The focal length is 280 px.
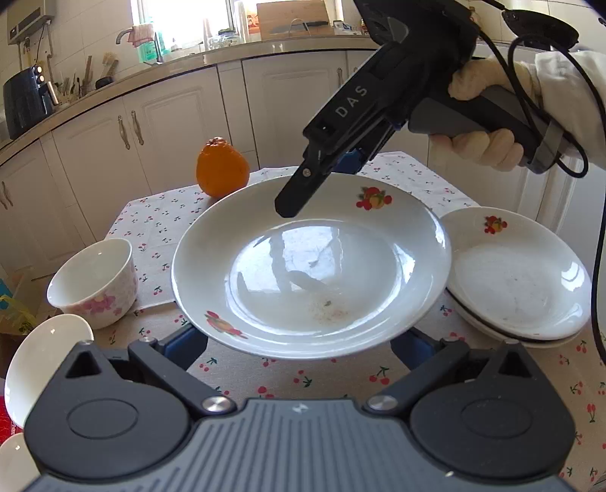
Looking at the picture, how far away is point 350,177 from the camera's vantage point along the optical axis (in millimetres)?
222

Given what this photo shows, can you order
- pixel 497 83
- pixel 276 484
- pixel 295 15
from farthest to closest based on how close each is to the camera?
1. pixel 295 15
2. pixel 497 83
3. pixel 276 484

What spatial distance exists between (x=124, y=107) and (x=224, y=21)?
72.4cm

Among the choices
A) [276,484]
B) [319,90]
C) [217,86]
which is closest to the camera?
[276,484]

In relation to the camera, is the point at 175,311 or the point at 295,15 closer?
the point at 175,311

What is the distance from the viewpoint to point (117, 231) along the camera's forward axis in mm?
385

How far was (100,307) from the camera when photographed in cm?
20.1

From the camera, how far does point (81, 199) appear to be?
94.8cm

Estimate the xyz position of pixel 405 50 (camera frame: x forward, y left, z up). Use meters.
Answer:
(0.121, -0.060, 0.116)

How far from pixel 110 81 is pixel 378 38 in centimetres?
152.5

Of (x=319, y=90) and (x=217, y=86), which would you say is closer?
(x=217, y=86)

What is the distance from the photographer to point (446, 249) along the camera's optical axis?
0.138 meters

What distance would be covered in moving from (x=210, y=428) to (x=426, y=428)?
0.153ft

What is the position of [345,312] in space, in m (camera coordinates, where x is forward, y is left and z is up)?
(0.160, -0.026, -0.033)

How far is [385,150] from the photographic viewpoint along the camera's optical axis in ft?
3.629

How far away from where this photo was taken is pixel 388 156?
50.7 centimetres

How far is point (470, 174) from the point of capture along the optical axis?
898mm

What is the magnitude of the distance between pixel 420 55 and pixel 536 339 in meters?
0.200

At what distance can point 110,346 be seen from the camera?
214 mm

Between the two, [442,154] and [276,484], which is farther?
[442,154]

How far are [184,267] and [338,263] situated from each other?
0.329 ft

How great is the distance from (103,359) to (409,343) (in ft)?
0.387

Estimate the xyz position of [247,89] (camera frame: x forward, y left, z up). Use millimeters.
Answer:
(873, 190, 590)
